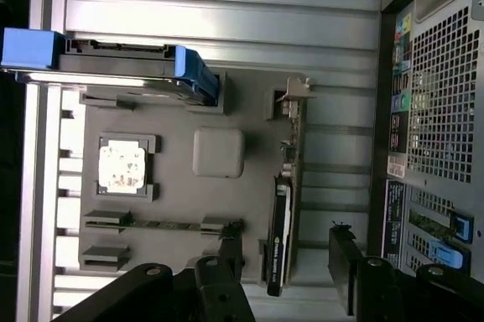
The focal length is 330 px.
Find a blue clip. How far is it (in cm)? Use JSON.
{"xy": [28, 49], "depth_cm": 17.1}
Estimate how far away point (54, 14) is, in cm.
32.7
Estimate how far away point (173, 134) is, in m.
0.327
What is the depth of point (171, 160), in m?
0.327
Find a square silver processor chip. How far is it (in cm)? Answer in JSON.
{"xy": [122, 158], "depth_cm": 31.0}
